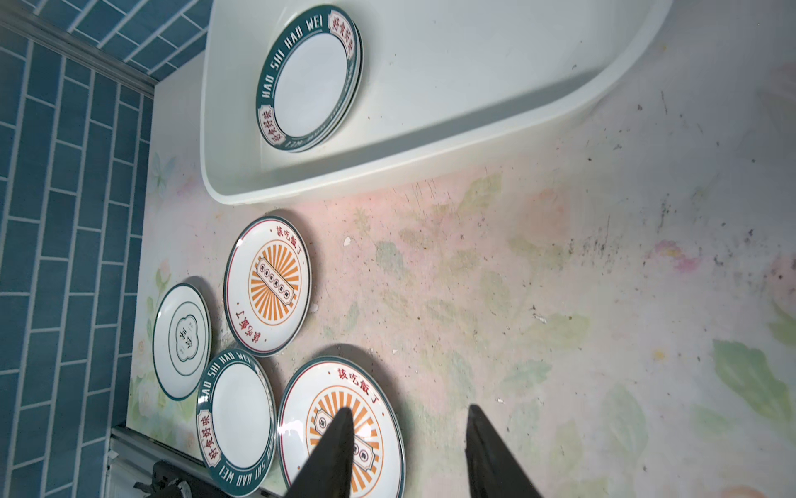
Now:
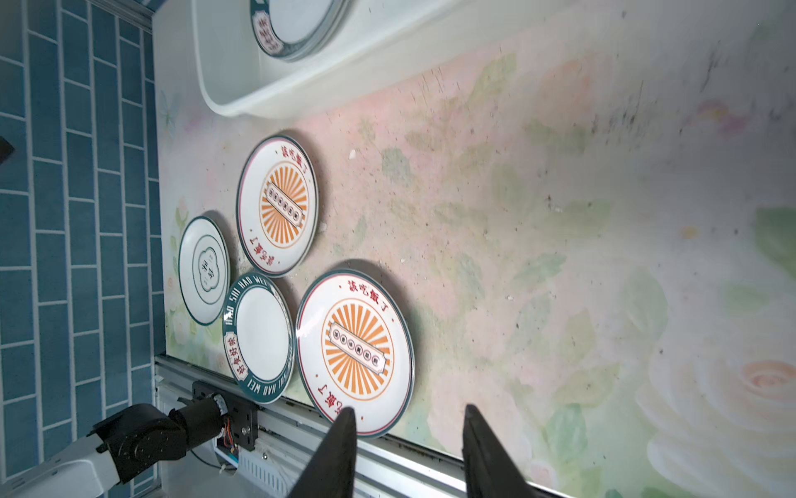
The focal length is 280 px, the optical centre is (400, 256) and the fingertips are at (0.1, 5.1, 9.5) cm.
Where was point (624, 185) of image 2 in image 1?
[599, 305]
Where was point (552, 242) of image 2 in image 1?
[537, 349]
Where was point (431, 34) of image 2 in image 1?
[428, 163]
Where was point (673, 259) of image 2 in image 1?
[647, 378]
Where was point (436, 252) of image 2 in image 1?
[428, 346]
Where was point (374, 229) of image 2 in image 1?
[366, 317]
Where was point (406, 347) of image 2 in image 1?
[396, 443]
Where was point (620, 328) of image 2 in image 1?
[605, 441]
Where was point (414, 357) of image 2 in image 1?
[404, 454]
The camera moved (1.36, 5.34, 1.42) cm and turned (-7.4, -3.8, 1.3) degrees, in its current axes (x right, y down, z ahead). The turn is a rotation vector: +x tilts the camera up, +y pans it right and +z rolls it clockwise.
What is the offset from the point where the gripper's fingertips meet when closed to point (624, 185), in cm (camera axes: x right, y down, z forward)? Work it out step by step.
Same point in image 1: (599, 305)
Lens distortion: small, but non-square pixels can throw off triangulation
Estimated depth ≈ 20.9 cm
Right of the camera ≈ 16.8 cm
Down from the camera ≈ -4.9 cm
Offset = (right, down, depth) − fingertips = (16.8, -4.9, 20.9) − (0.1, 5.1, 9.5) = (16.7, -10.0, 11.4) cm
Would closing now pinch that exact spot? no
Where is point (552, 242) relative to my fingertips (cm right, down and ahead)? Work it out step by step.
Same point in image 1: (537, 349)
Lens distortion: small, but non-square pixels can throw off triangulation
Estimated depth ≈ 23.4 cm
Right of the camera = (x − centre x) × depth ÷ focal length = (552 − 400) × 23.4 ÷ 280 = 12.7 cm
Down from the camera = (y − centre y) × depth ÷ focal length = (242 − 256) × 23.4 ÷ 280 = -1.2 cm
Offset = (right, down, depth) − fingertips = (12.7, -1.2, 23.4) − (0.1, 5.1, 9.5) = (12.6, -6.3, 13.9) cm
Would closing now pinch that exact spot? no
